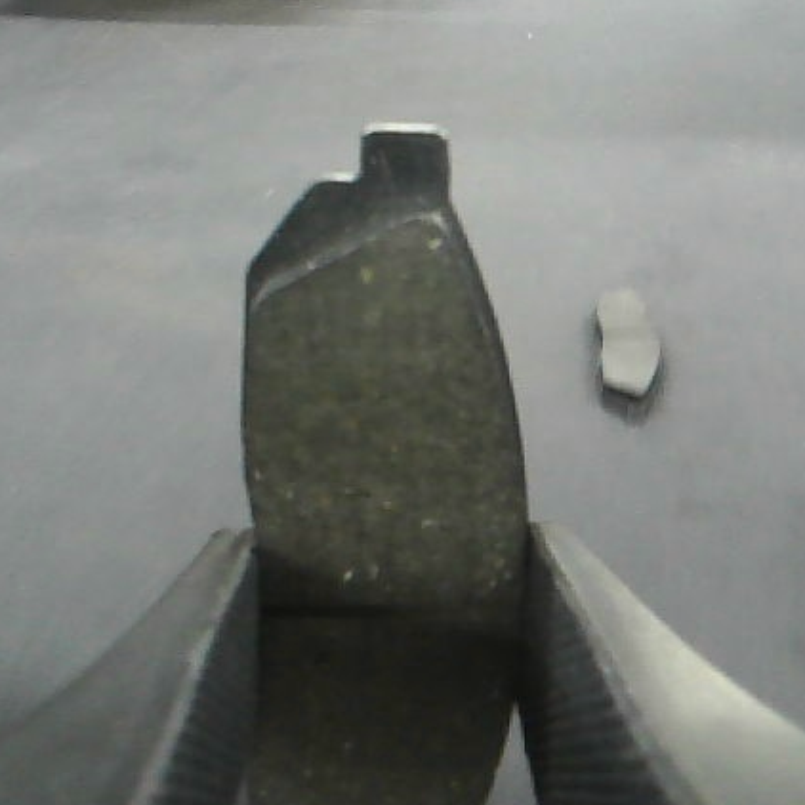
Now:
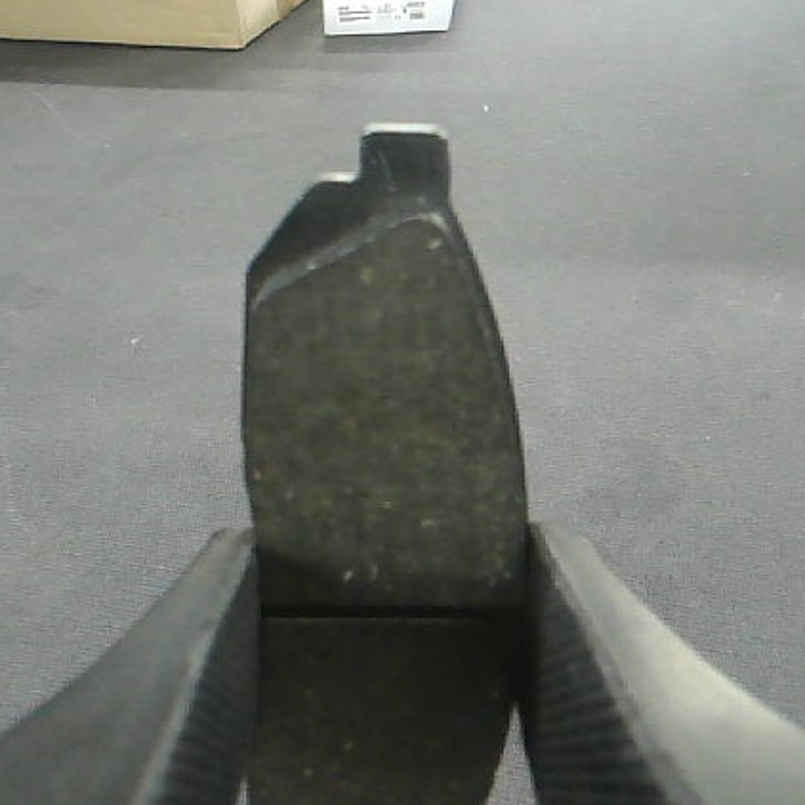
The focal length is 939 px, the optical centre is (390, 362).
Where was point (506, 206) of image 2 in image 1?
[551, 102]
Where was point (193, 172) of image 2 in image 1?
[289, 83]
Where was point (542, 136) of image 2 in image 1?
[578, 54]
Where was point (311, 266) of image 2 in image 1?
moved
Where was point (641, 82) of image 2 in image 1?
[660, 15]
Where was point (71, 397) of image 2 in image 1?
[226, 226]
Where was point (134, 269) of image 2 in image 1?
[255, 148]
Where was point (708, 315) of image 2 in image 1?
[714, 169]
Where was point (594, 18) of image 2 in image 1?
out of view
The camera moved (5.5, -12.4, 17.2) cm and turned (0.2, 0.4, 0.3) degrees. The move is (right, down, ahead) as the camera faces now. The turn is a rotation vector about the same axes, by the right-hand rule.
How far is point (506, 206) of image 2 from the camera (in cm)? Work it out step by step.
Same point in image 1: (551, 102)
Lens distortion: small
Without the rotation = (551, 102) rotated by (-0.2, -0.4, -0.3) degrees = (543, 105)
Disparity in y = 105 - 206 = -101 px
Pixels from centre = 105 - 362 = -257 px
Depth = (focal length * move down - pixels from centre * move ahead) / disparity = (939 * (-12.4) - (-257) * 17.2) / (-101) = (-11643.6 - (-4420.4)) / (-101) = -7223.2 / (-101) = 71.5 cm
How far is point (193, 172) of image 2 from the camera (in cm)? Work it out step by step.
Same point in image 1: (289, 83)
Lens distortion: small
Without the rotation = (289, 83) rotated by (-0.2, -0.4, -0.3) degrees = (281, 87)
Disparity in x = 281 - 193 = 88 px
Pixels from centre = 281 - 390 = -109 px
Depth = (focal length * move right - pixels from centre * move ahead) / disparity = (939 * 5.5 - (-109) * 17.2) / 88 = (5164.5 - (-1874.8)) / 88 = 7039.3 / 88 = 80.0 cm
